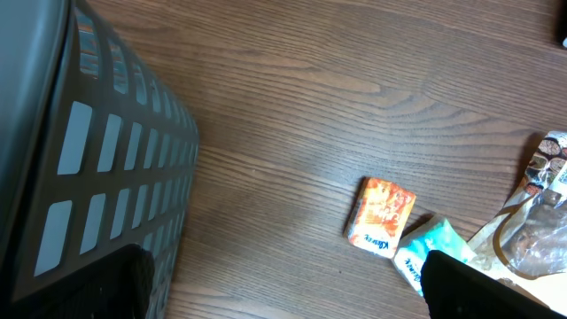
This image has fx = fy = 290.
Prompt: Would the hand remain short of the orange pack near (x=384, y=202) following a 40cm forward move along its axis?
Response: no

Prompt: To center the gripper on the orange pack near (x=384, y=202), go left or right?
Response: Easy: right.

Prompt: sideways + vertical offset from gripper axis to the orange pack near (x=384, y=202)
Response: Move the gripper 10.8cm right and 10.3cm down.

